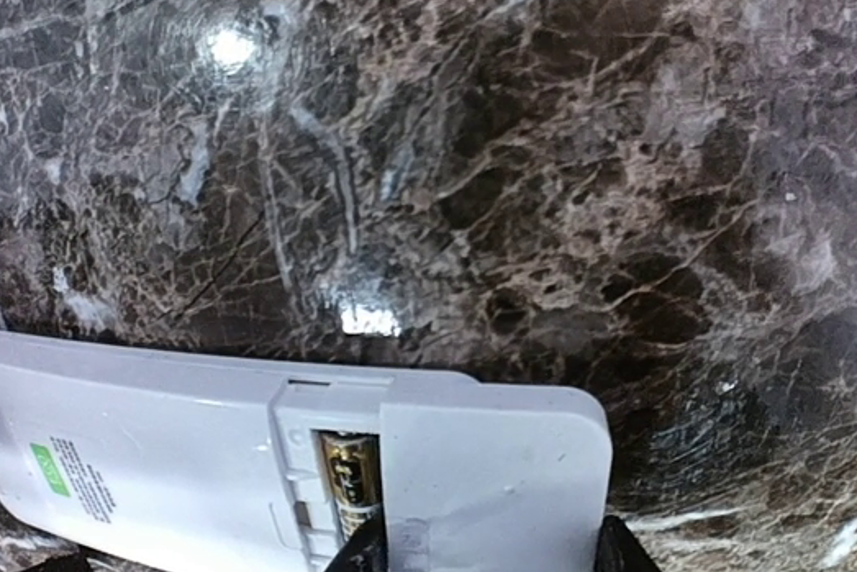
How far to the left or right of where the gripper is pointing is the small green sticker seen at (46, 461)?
9.9 cm left
